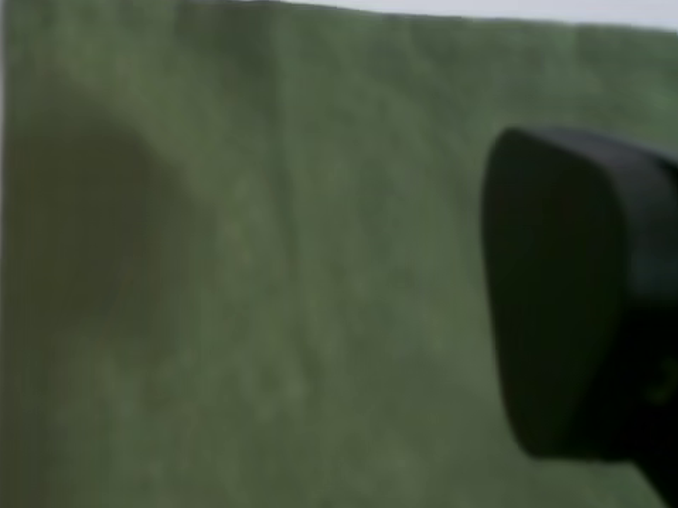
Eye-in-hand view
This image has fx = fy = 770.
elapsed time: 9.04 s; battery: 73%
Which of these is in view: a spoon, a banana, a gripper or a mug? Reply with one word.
Gripper
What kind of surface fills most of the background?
A green, fabric-like surface
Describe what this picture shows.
A dark, rounded gripper part sticks in from the right over a blurry green cloth-like surface, with a pale strip along the top.
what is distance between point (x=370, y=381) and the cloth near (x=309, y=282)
Around 2.2 cm, point to point.
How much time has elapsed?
9.04 s
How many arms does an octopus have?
Eight arms
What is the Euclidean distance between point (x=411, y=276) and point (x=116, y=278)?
Just about 5.8 cm.
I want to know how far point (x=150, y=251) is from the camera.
Roughly 14.7 cm.
